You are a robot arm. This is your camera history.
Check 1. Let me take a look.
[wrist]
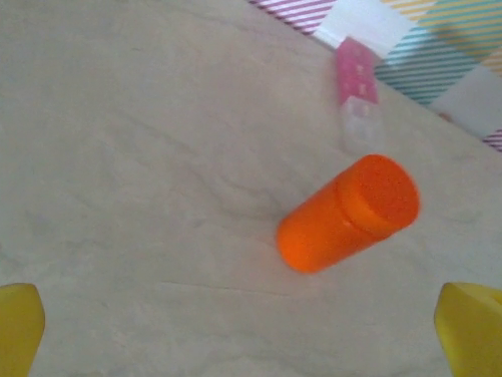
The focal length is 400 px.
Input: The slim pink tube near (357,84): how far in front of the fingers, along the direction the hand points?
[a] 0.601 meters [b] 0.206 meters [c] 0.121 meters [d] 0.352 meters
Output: d
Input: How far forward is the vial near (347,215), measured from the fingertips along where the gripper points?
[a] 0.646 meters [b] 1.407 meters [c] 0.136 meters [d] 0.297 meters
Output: c
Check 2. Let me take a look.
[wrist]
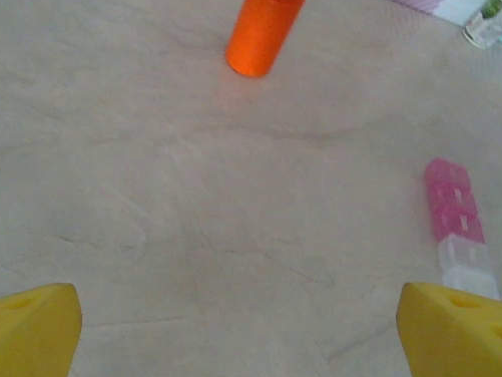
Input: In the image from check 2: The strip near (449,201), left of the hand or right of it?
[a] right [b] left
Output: a
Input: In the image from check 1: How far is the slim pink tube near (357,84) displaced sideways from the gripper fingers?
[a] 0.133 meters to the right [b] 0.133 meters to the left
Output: a
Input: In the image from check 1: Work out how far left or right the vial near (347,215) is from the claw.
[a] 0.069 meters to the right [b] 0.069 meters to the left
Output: a
